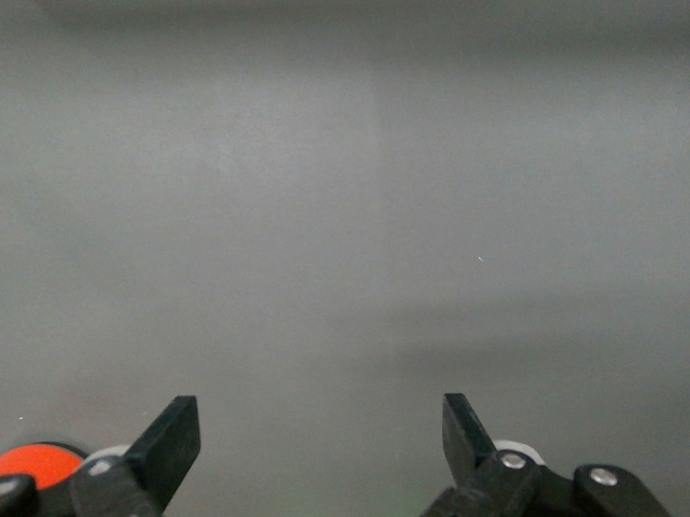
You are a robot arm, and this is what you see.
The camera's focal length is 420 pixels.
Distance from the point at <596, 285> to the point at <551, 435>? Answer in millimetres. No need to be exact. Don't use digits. Two hundred forty-one millimetres
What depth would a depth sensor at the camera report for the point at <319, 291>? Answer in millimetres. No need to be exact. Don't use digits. Six hundred five millimetres
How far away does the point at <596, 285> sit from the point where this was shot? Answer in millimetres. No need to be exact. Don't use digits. Six hundred six millimetres
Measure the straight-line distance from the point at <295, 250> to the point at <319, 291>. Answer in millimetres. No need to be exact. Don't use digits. Sixty-eight millimetres
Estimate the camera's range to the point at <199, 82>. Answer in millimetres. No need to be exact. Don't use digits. Five hundred sixty-three millimetres
